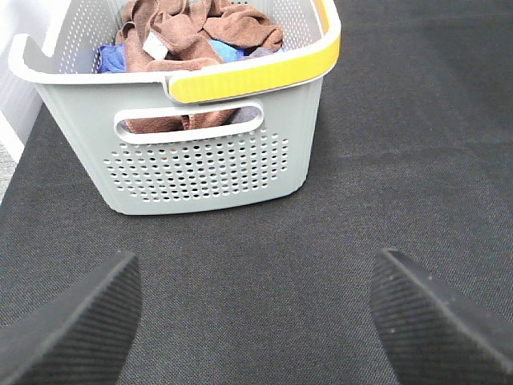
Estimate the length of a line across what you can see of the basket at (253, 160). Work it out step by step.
Real size ≈ 22.2 cm
Edges: (48, 107), (317, 107)
Size in pixels = 317 - 48 = 269 px
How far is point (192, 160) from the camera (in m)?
0.365
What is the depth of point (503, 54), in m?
0.614
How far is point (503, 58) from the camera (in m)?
0.608
